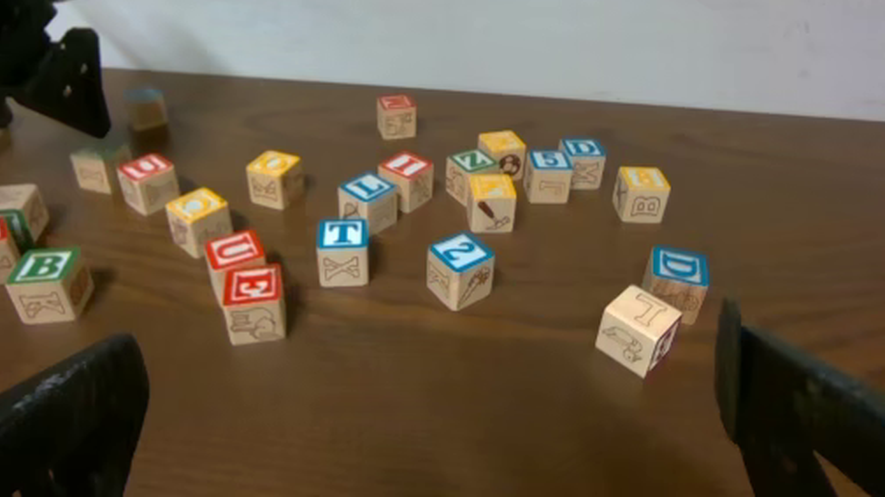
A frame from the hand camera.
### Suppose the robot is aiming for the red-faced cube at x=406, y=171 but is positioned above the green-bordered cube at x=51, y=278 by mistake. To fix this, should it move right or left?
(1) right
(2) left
(1)

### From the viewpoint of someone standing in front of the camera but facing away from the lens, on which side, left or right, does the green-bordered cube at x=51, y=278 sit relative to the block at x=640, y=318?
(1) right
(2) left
(2)

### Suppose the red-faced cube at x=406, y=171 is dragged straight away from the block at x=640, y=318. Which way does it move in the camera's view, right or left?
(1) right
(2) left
(2)

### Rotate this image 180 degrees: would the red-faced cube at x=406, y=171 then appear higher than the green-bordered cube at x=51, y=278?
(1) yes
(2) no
(2)

